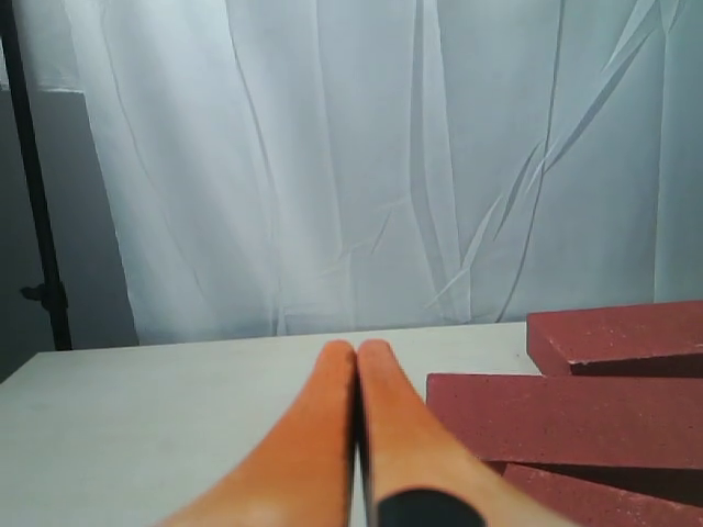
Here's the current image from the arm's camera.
What is the fingertip distance to the bricks located at x=571, y=418 (mm)?
Answer:
369 mm
